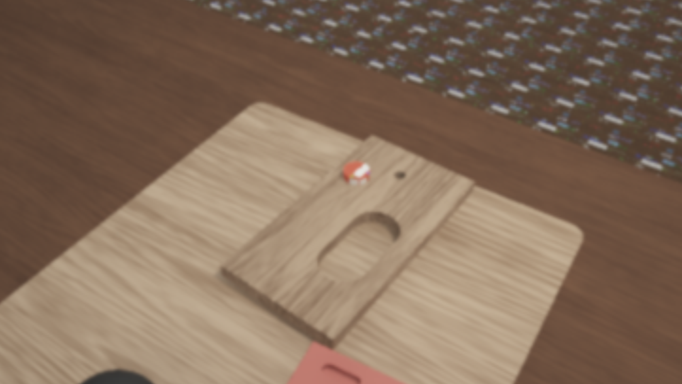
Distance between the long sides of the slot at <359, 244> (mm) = 37
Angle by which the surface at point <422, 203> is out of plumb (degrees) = 90
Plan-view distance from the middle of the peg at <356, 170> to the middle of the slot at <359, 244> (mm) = 74
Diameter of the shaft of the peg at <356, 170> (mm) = 21
